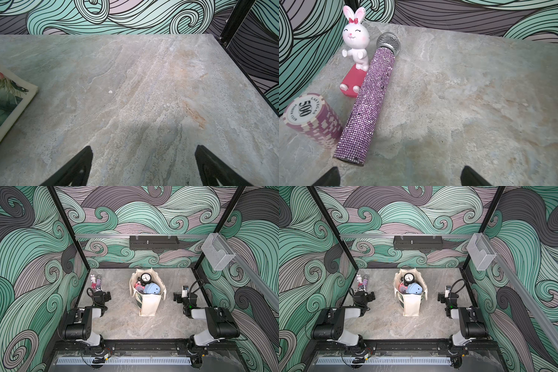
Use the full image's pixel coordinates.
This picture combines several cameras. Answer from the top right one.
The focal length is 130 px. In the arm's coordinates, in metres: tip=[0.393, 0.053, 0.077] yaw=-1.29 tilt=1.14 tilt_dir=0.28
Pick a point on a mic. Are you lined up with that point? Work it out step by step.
Mic: pixel (367, 100)
Where the gripper would land, going straight down: (401, 182)
Gap right in the image ≈ -0.048 m
Gap up in the image ≈ 0.090 m
Image right, in the arm's axes = (cos(yaw), sin(yaw)) = (cos(-1.29), sin(-1.29)) = (0.277, -0.961)
Image up, in the arm's axes = (-sin(yaw), cos(yaw)) = (0.961, 0.277)
Move = gap right × image right + gap up × image up = -0.048 × (0.277, -0.961) + 0.090 × (0.961, 0.277) = (0.073, 0.071) m
New position = tip + move = (0.393, 0.053) + (0.073, 0.071) = (0.466, 0.124) m
Length of the move = √(0.073² + 0.071²) = 0.102 m
Lined up (within 0.02 m)? 0.102 ≥ 0.02, so no
